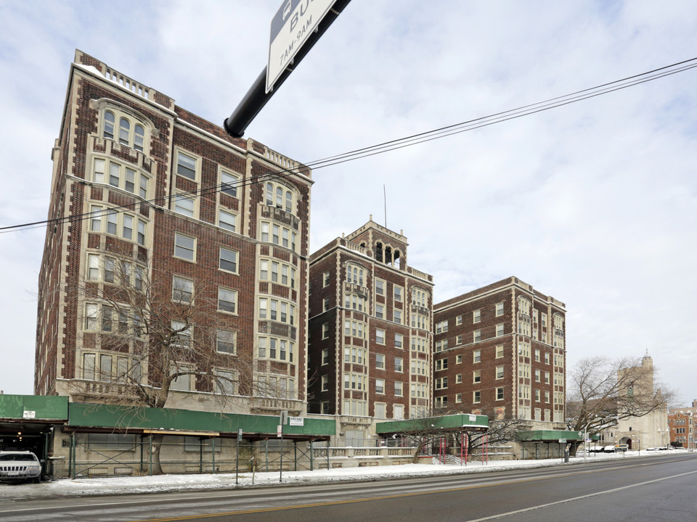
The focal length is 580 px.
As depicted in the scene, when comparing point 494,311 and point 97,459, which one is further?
point 494,311

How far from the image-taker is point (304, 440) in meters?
38.4

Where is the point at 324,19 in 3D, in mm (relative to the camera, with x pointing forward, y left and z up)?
(4402, 183, 1822)

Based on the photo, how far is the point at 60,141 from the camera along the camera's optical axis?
46.9 meters

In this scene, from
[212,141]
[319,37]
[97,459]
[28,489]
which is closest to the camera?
[319,37]

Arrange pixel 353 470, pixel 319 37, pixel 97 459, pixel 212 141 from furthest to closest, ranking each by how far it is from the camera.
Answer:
1. pixel 212 141
2. pixel 353 470
3. pixel 97 459
4. pixel 319 37

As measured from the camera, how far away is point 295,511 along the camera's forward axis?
1442 cm

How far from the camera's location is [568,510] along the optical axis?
15.2 meters

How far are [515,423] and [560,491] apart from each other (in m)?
47.1

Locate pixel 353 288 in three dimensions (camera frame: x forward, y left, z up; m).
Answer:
(59.81, -0.56, -2.80)

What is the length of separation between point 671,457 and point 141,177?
71.7m

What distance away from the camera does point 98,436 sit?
31295 mm

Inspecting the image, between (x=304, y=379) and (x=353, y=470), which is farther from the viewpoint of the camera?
(x=304, y=379)

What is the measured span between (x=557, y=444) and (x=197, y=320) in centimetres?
5589

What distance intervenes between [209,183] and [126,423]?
62.0ft

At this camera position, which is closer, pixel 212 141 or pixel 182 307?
pixel 182 307

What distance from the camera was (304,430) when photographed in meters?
36.6

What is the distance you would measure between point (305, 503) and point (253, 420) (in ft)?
61.8

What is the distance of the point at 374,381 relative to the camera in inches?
2372

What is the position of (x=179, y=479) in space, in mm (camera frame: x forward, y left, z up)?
(26709, 7731, -10028)

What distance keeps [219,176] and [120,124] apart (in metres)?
8.33

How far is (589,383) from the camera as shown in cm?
7741

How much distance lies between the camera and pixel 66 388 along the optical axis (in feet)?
102
